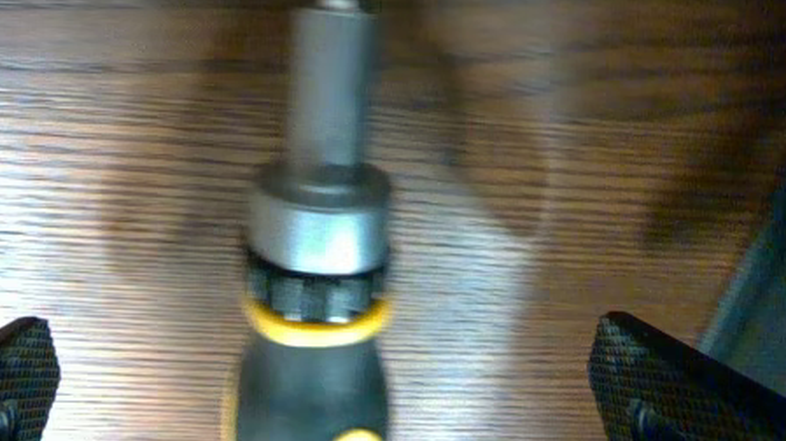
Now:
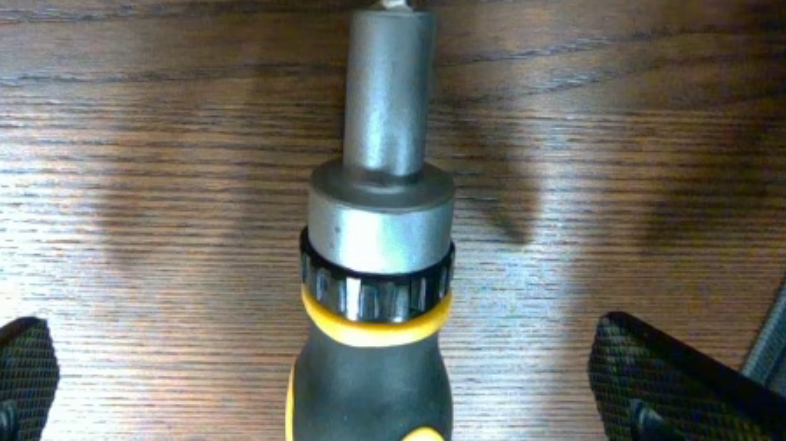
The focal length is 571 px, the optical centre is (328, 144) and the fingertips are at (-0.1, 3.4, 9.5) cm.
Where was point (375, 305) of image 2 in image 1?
[314, 306]
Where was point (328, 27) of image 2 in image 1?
[276, 24]
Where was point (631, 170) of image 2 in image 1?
[574, 178]
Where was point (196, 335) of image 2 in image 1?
[142, 331]
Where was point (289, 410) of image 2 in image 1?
[233, 410]
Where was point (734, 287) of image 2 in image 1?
[675, 297]
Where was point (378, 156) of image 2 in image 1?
[320, 157]
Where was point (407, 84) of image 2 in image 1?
[346, 85]
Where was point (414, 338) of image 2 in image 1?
[351, 339]
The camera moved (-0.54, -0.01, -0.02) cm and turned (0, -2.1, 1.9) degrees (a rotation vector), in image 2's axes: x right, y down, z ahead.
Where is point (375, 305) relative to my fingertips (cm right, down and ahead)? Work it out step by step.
In image 1: (314, 306)
Lens distortion: small
With the camera's turn undone = (314, 306) rotated by (0, 2.1, -1.9) degrees = (340, 306)
Disparity in x = 340 - 375 = -35 px
Pixels from centre = 340 - 328 = 12 px
Depth = (focal length × move right - pixels from centre × move ahead) / disparity = (571 × (-0.54) - 12 × (-0.02)) / (-35) = (-308.34 - (-0.24)) / (-35) = -308.1 / (-35) = 8.8 cm
Right of the camera = (x - centre x) × depth / focal length = (375 - 328) × 8.8 / 571 = 0.7 cm
Down from the camera = (y - centre y) × depth / focal length = (305 - 144) × 8.8 / 571 = 2.5 cm
Offset = (right, down, depth) - fingertips = (0.7, 2.5, 8.8) - (-0.1, 3.4, 9.5) = (0.8, -0.9, -0.7) cm
Between the fingers? maybe
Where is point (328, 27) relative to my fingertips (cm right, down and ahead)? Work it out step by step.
In image 1: (276, 24)
Lens distortion: small
With the camera's turn undone = (276, 24) rotated by (0, 2.1, -1.9) degrees = (293, 26)
Disparity in x = 293 - 328 = -35 px
Pixels from centre = 293 - 328 = -35 px
Depth = (focal length × move right - pixels from centre × move ahead) / disparity = (571 × (-0.54) - (-35) × (-0.02)) / (-35) = (-308.34 - 0.7) / (-35) = -309.04 / (-35) = 8.8 cm
Right of the camera = (x - centre x) × depth / focal length = (328 - 328) × 8.8 / 571 = 0.0 cm
Down from the camera = (y - centre y) × depth / focal length = (27 - 144) × 8.8 / 571 = -1.8 cm
Offset = (right, down, depth) - fingertips = (0.0, -1.8, 8.8) - (-0.1, 3.4, 9.5) = (0.1, -5.2, -0.7) cm
Between the fingers? no
